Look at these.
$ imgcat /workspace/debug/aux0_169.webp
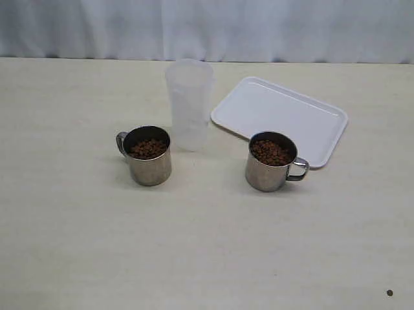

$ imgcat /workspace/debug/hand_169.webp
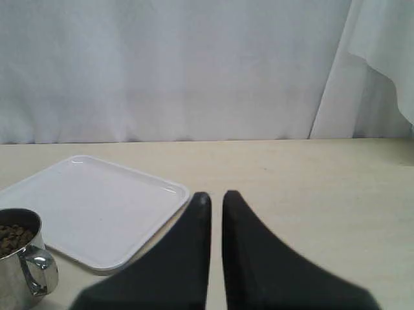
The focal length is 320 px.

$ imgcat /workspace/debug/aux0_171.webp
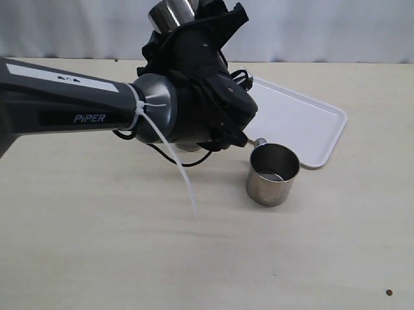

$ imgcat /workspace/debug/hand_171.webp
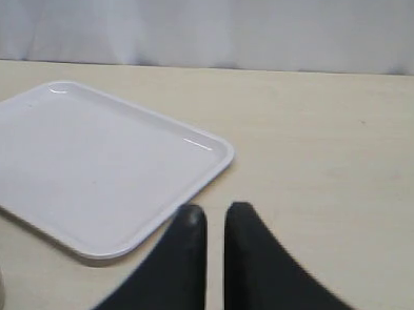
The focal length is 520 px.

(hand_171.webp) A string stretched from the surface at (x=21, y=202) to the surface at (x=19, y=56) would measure 32.4 cm.
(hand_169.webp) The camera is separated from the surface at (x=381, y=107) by 72.5 cm.
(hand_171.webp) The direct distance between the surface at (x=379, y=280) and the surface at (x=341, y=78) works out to 36.0 cm.
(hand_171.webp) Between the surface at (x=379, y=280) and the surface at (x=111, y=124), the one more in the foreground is the surface at (x=379, y=280).
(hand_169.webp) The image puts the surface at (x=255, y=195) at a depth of 53.1 cm.
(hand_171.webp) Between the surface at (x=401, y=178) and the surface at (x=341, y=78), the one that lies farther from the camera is the surface at (x=341, y=78).
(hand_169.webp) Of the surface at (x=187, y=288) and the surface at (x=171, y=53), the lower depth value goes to the surface at (x=187, y=288).
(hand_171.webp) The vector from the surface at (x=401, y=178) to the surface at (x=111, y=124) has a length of 29.9 cm.
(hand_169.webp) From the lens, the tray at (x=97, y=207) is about 48.7 cm away.
